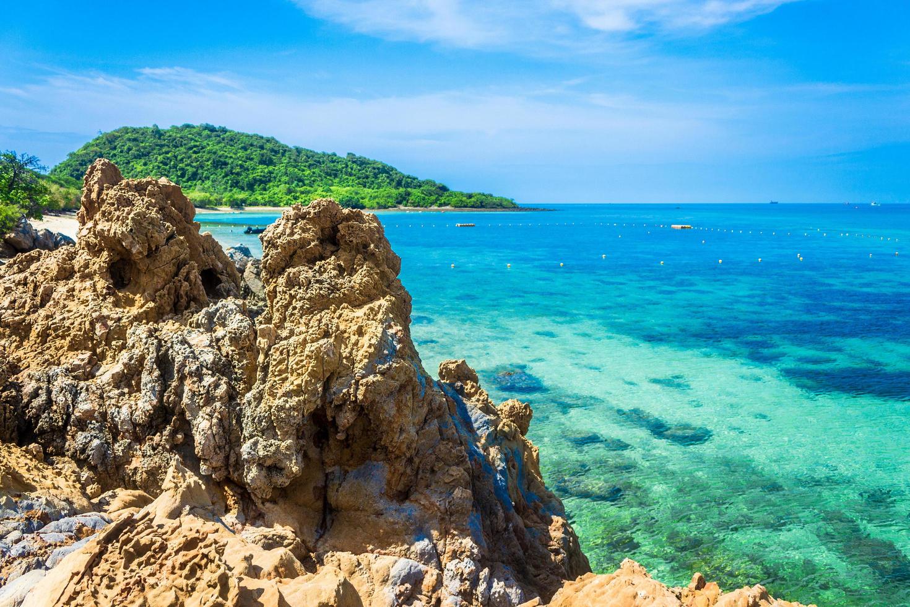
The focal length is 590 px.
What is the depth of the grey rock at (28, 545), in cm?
485.9
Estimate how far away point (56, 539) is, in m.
5.105
